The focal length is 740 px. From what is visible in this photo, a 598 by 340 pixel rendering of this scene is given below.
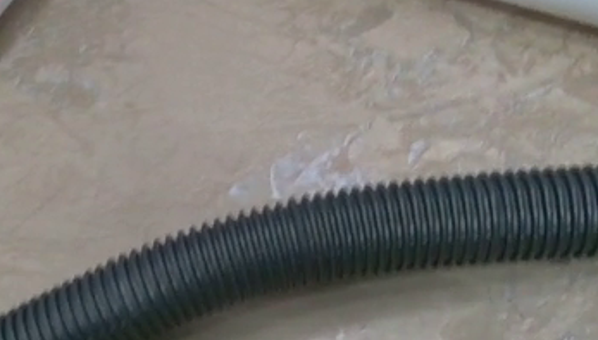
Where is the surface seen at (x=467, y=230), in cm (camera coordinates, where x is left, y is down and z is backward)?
(-4.3, 1.6, -19.4)

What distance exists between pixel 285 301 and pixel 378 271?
29 millimetres

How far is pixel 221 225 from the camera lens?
197 mm

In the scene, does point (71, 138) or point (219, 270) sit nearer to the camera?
point (219, 270)

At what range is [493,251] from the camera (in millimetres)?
196

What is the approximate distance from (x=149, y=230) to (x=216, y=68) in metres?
0.067

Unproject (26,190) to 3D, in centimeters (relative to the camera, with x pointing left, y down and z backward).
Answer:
(9.3, 0.7, -24.5)

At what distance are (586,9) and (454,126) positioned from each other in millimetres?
52

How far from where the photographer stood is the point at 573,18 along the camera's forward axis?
244mm

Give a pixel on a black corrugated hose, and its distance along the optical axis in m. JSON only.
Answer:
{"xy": [386, 242], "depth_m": 0.194}

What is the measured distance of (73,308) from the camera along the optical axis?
18.6 centimetres

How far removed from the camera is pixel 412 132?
23.9 cm

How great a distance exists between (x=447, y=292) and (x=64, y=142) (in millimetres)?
139

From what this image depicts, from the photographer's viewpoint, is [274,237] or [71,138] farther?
[71,138]

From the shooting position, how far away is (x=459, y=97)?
0.245m

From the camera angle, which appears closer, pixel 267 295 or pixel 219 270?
pixel 219 270

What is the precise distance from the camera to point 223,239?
0.192m

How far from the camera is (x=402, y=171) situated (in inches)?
9.13
